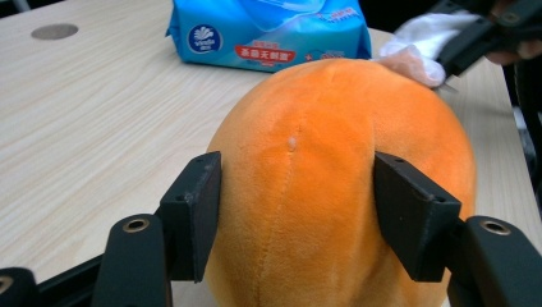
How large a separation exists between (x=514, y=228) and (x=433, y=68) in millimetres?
91

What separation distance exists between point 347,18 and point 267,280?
262mm

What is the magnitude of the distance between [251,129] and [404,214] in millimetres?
54

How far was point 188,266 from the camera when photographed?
6.9 centimetres

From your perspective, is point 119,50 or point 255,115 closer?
point 255,115

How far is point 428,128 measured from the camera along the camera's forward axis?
0.097m

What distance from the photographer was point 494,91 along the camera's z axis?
30.7 centimetres

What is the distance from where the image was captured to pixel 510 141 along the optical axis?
24.8 centimetres

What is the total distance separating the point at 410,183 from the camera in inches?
2.90

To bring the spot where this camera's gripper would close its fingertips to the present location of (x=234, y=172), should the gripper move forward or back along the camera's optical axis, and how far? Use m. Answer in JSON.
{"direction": "back", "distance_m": 0.021}

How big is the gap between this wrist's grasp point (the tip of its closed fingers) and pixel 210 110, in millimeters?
159

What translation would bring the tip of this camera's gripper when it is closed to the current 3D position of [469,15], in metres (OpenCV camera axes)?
(0.088, -0.075, 0.021)

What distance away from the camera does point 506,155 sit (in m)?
0.235

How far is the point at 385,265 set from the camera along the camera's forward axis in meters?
0.084

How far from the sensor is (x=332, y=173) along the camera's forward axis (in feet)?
0.277

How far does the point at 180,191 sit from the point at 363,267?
0.056 meters

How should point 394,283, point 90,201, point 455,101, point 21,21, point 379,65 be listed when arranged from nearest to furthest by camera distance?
point 394,283, point 379,65, point 90,201, point 455,101, point 21,21

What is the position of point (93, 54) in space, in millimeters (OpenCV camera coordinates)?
(-198, -111, 308)

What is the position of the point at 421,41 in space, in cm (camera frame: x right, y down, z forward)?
(7.4, -5.6, 13.7)

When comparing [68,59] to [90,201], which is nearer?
[90,201]

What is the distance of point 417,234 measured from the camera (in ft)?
0.231

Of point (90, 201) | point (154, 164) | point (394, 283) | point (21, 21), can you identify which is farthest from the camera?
point (21, 21)

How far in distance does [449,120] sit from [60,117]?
0.278 meters

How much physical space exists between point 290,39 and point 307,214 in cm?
22.6

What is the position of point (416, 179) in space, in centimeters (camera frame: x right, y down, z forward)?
(4.0, 0.7, 7.6)

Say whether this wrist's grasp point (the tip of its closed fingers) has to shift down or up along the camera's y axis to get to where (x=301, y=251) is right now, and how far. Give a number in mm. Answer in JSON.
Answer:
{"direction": "down", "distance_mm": 20}

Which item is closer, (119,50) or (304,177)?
(304,177)
